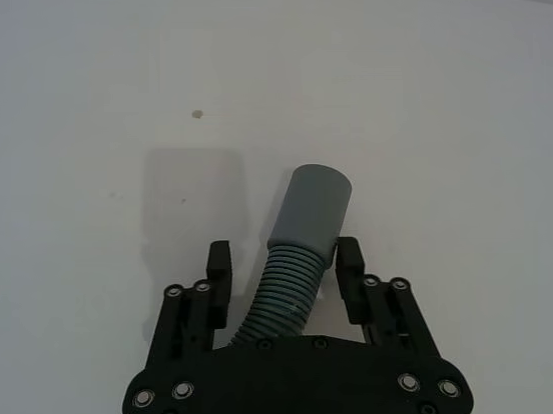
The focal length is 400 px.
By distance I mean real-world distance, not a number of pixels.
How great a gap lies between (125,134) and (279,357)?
0.478 feet

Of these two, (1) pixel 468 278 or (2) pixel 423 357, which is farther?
(1) pixel 468 278

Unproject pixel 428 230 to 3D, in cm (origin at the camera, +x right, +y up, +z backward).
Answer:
(7.4, -1.1, -19.3)

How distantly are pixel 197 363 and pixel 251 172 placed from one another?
0.107 meters

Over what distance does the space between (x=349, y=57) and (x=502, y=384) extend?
185 millimetres

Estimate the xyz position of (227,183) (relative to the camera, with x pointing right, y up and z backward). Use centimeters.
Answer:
(-2.4, 1.2, -19.5)

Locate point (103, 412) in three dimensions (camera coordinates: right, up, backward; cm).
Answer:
(-6.7, -8.0, -15.1)

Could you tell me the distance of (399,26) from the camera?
0.808ft

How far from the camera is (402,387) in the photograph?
0.345ft

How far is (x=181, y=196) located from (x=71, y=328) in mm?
74

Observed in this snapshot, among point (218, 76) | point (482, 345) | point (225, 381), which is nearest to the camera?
point (225, 381)

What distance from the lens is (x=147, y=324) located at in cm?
16.5

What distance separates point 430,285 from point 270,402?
0.110 metres

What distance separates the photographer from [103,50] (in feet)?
0.736

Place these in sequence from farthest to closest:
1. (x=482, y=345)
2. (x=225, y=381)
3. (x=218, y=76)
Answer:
(x=218, y=76) > (x=482, y=345) > (x=225, y=381)

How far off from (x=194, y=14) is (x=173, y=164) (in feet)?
0.349

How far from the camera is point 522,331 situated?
0.574 ft

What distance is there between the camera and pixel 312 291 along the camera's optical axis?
0.158m

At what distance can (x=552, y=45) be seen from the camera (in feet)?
0.811

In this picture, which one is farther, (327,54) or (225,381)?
(327,54)

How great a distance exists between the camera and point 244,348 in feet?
0.379

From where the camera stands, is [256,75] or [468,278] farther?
[256,75]

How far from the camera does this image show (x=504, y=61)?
0.787 feet
